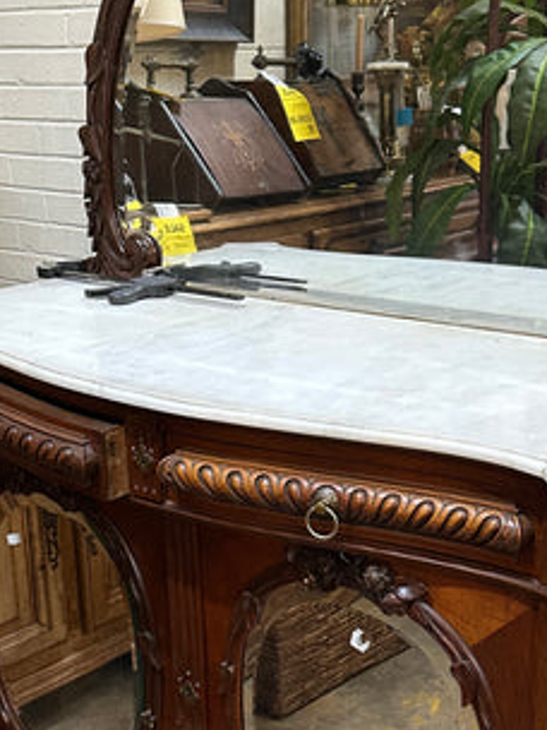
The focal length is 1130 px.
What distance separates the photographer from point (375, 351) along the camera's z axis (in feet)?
4.86

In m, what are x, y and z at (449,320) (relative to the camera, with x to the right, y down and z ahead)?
(0.26, -0.06, 1.64)

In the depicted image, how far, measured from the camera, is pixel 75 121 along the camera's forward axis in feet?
7.42

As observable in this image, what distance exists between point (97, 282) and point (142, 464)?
64 centimetres

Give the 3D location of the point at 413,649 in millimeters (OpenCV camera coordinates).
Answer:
(161, 326, 1271)

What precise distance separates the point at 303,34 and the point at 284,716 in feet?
3.25

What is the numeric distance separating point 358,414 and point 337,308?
0.55 meters

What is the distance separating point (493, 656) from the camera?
122cm

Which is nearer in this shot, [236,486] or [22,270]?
[236,486]

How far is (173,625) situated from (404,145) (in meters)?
0.75

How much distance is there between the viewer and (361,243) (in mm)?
1730

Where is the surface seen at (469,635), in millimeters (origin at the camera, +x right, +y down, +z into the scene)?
(216, 299, 1226)

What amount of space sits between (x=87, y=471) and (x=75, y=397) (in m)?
0.12

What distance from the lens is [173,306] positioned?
179cm

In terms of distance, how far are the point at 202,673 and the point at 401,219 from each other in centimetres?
71

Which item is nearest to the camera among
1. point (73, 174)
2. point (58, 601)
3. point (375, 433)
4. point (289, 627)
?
point (375, 433)

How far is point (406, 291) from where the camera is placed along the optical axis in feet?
5.52

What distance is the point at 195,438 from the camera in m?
1.34

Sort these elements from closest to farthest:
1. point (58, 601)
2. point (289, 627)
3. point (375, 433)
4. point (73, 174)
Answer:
point (375, 433) < point (289, 627) < point (58, 601) < point (73, 174)

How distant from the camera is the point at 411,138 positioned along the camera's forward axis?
5.38ft

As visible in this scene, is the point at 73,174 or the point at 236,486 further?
the point at 73,174

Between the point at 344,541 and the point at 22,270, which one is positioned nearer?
the point at 344,541

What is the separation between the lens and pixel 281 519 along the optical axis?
129cm
